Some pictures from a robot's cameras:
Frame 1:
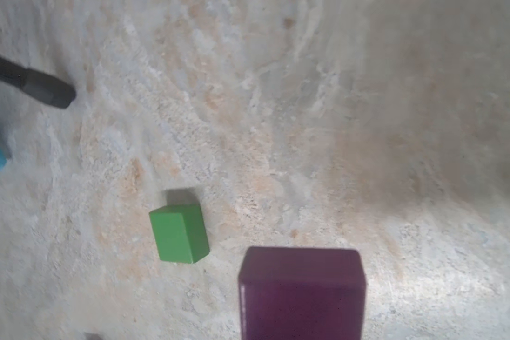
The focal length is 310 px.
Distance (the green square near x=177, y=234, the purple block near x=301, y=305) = 0.139 m
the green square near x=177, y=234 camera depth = 0.193 m
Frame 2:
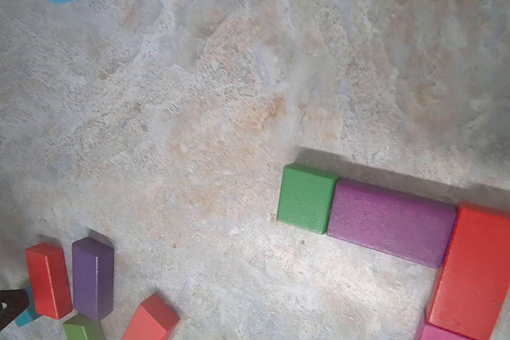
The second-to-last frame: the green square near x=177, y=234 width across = 0.034 m
